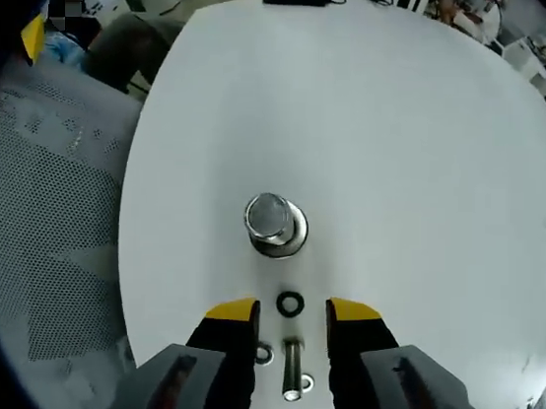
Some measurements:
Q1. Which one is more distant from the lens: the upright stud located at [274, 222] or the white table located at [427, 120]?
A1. the white table

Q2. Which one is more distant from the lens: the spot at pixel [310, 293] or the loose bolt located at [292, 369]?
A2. the spot at pixel [310, 293]

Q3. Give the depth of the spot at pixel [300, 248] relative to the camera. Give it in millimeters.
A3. approximately 128 millimeters

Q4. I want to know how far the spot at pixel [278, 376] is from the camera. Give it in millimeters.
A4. approximately 118 millimeters

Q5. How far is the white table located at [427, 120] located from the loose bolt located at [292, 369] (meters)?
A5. approximately 0.234 meters

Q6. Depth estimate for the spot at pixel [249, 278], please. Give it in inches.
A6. approximately 5.4 inches

